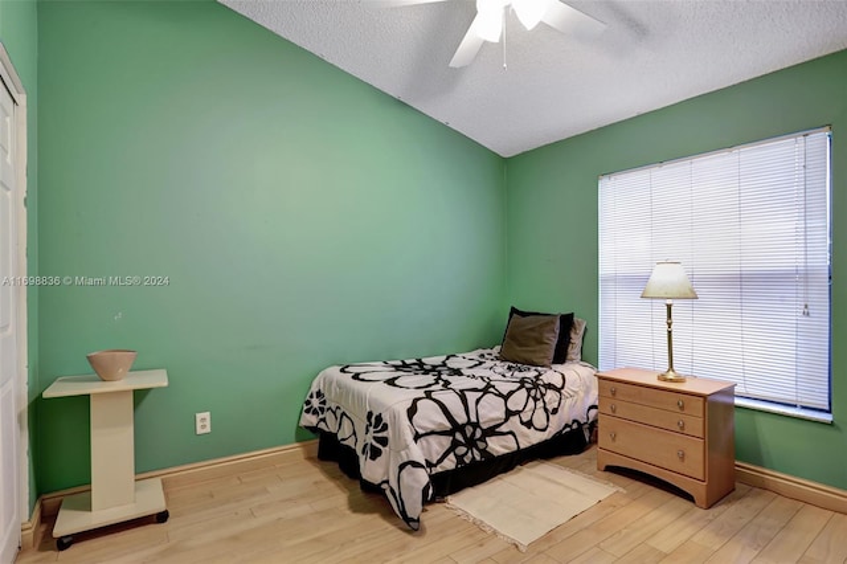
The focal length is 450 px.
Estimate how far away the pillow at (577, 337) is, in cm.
338.4
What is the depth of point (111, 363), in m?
2.100
